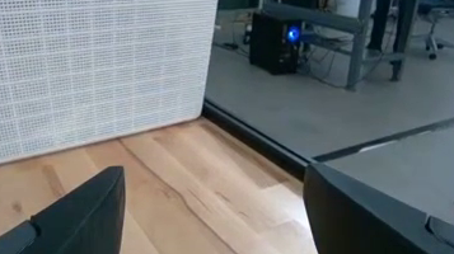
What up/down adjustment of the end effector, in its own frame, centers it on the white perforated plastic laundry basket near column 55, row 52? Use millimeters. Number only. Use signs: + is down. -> 32
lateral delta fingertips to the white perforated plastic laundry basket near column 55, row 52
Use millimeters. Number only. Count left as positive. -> 151
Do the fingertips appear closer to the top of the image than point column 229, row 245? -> yes
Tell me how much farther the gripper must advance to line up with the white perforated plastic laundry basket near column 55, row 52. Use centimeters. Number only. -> 34.5
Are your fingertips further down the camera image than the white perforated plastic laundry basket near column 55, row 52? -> yes
